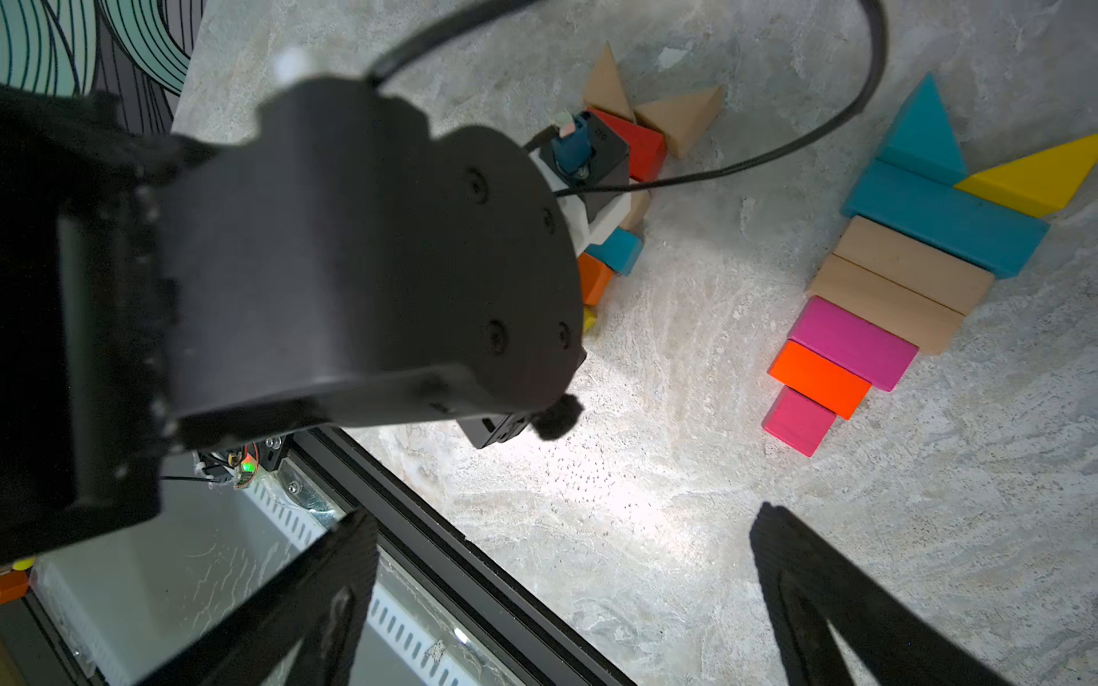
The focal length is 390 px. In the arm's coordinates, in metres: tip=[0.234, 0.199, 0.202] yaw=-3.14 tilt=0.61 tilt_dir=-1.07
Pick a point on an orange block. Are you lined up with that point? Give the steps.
Orange block: at (820, 377)
Spot straight below the gripper: (646, 431)
Offset right in the picture ≈ 0.107 m
Offset up in the picture ≈ 0.039 m
Picture right, in the arm's axes = (cos(yaw), sin(yaw)) = (cos(-3.14), sin(-3.14)) = (-1.000, -0.002)
Picture up, in the arm's axes = (-sin(yaw), cos(yaw)) = (0.002, -1.000)
Move = offset right × picture right + offset up × picture up = 0.107 × (-1.000, -0.002) + 0.039 × (0.002, -1.000) = (-0.107, -0.039) m
Target = tip + move = (0.234, 0.199) + (-0.107, -0.039) = (0.127, 0.160) m
Length of the move = √((-0.107)² + (-0.039)²) = 0.114 m
Lined up (within 0.02 m)? 0.114 ≥ 0.02, so no
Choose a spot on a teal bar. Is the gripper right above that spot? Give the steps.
Teal bar: at (944, 216)
Spot straight below the gripper: (646, 431)
Offset right in the picture ≈ 0.169 m
Offset up in the picture ≈ 0.125 m
Picture right, in the arm's axes = (cos(yaw), sin(yaw)) = (cos(-3.14), sin(-3.14)) = (-1.000, -0.002)
Picture up, in the arm's axes = (-sin(yaw), cos(yaw)) = (0.002, -1.000)
Move = offset right × picture right + offset up × picture up = 0.169 × (-1.000, -0.002) + 0.125 × (0.002, -1.000) = (-0.169, -0.125) m
Target = tip + move = (0.234, 0.199) + (-0.169, -0.125) = (0.065, 0.074) m
Length of the move = √((-0.169)² + (-0.125)²) = 0.210 m
Lined up (within 0.02 m)? 0.210 ≥ 0.02, so no
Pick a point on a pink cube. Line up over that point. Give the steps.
Pink cube: at (799, 418)
Spot straight below the gripper: (646, 431)
Offset right in the picture ≈ 0.095 m
Offset up in the picture ≈ 0.015 m
Picture right, in the arm's axes = (cos(yaw), sin(yaw)) = (cos(-3.14), sin(-3.14)) = (-1.000, -0.002)
Picture up, in the arm's axes = (-sin(yaw), cos(yaw)) = (0.002, -1.000)
Move = offset right × picture right + offset up × picture up = 0.095 × (-1.000, -0.002) + 0.015 × (0.002, -1.000) = (-0.095, -0.015) m
Target = tip + move = (0.234, 0.199) + (-0.095, -0.015) = (0.139, 0.184) m
Length of the move = √((-0.095)² + (-0.015)²) = 0.096 m
Already lined up (within 0.02 m)? 0.096 ≥ 0.02, so no
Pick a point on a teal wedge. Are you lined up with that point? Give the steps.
Teal wedge: at (923, 131)
Spot straight below the gripper: (646, 431)
Offset right in the picture ≈ 0.156 m
Offset up in the picture ≈ 0.168 m
Picture right, in the arm's axes = (cos(yaw), sin(yaw)) = (cos(-3.14), sin(-3.14)) = (-1.000, -0.002)
Picture up, in the arm's axes = (-sin(yaw), cos(yaw)) = (0.002, -1.000)
Move = offset right × picture right + offset up × picture up = 0.156 × (-1.000, -0.002) + 0.168 × (0.002, -1.000) = (-0.156, -0.168) m
Target = tip + move = (0.234, 0.199) + (-0.156, -0.168) = (0.078, 0.031) m
Length of the move = √((-0.156)² + (-0.168)²) = 0.229 m
Lined up (within 0.02 m)? 0.229 ≥ 0.02, so no
